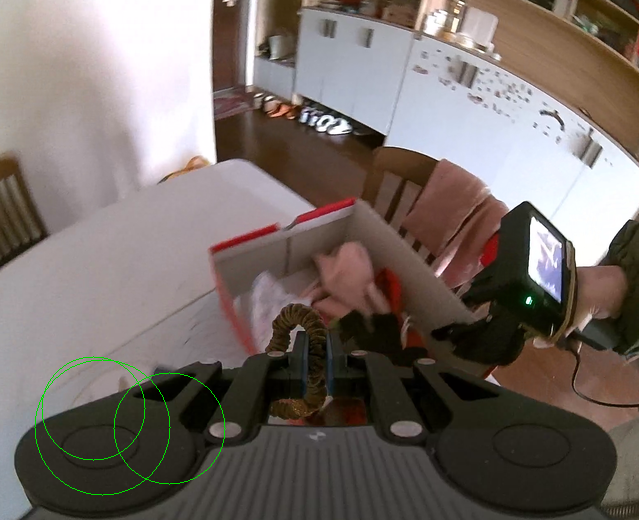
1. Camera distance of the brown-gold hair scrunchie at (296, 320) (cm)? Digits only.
15.2
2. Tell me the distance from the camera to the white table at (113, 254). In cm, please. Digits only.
41.9
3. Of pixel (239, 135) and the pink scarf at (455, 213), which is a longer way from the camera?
pixel (239, 135)
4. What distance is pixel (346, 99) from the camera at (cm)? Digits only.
210.4
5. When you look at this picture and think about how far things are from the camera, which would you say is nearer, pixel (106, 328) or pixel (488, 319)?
pixel (488, 319)
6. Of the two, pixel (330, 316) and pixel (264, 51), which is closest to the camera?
pixel (330, 316)
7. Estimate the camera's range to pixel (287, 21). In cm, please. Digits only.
211.1
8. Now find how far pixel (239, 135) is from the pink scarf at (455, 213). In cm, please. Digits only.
201.7
